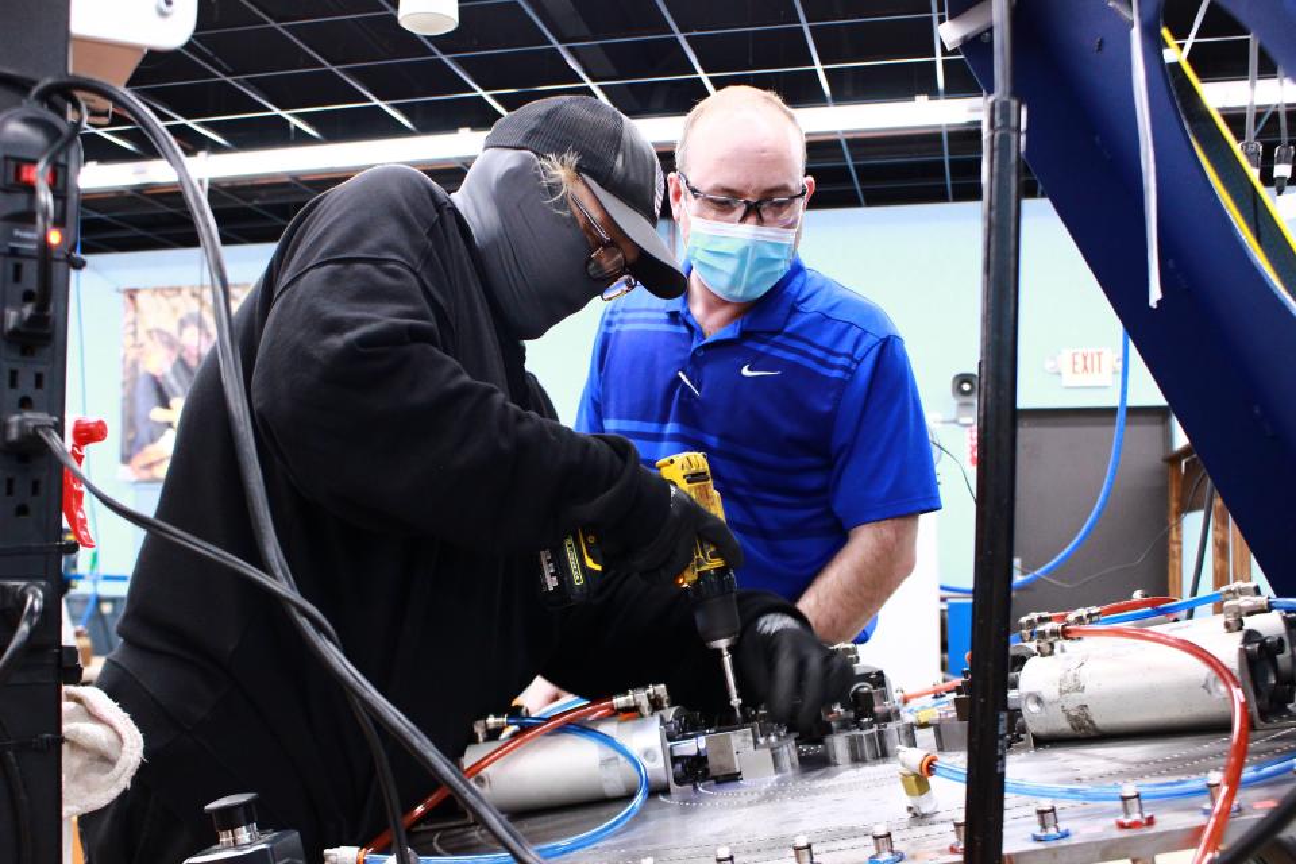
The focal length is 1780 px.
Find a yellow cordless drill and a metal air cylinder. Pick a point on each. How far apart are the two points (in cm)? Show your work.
Yellow cordless drill: at (697, 579), depth ≈ 206.3 cm
Metal air cylinder: at (574, 767), depth ≈ 191.9 cm
Offset in the image plane ≈ 23.4 cm
Depth offset = 206.3 − 191.9 = 14.4 cm
Distance = √(offset in the image plane² + depth offset²) = √(23.4² + 14.4²) = 27.5 cm
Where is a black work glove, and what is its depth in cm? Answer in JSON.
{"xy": [670, 539], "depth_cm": 193.2}
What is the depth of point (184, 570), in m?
1.803
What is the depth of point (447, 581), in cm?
191.1
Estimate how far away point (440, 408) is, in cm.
174.8
